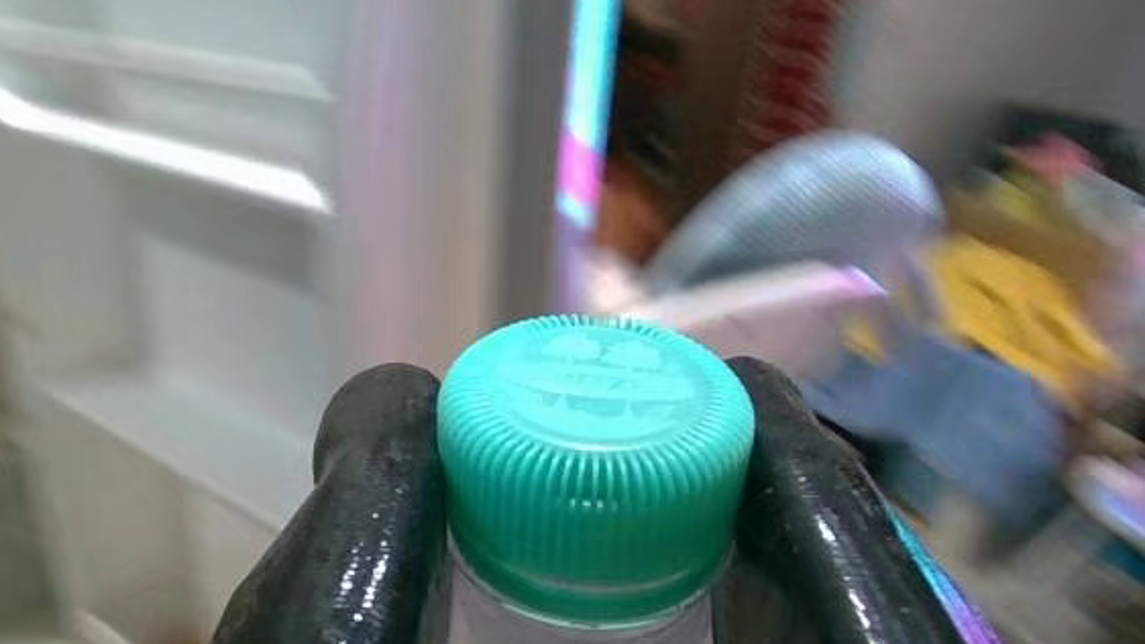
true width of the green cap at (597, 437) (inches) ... 1
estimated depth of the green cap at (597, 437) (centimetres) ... 7
